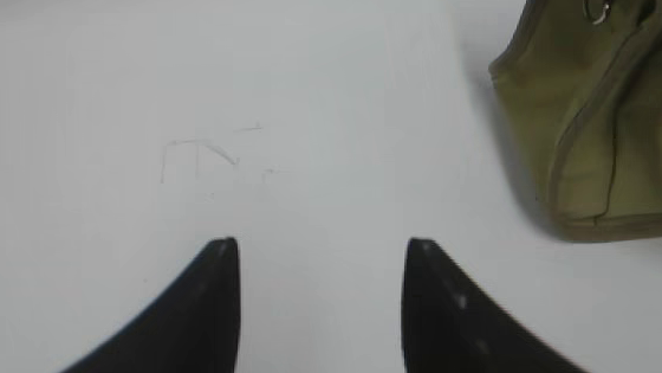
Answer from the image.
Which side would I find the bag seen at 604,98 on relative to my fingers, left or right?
Right.
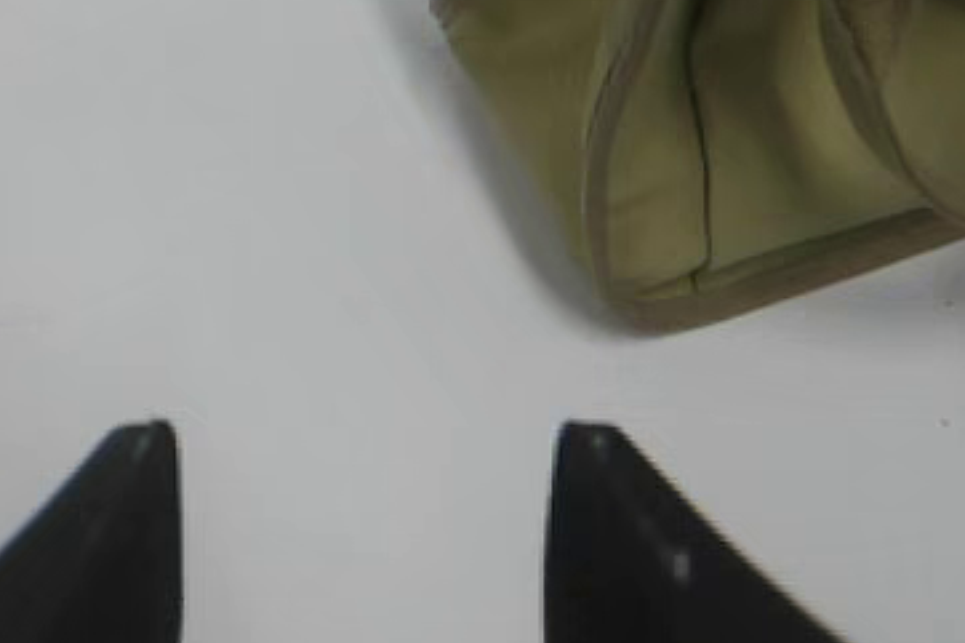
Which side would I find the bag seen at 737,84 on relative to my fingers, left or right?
Right.
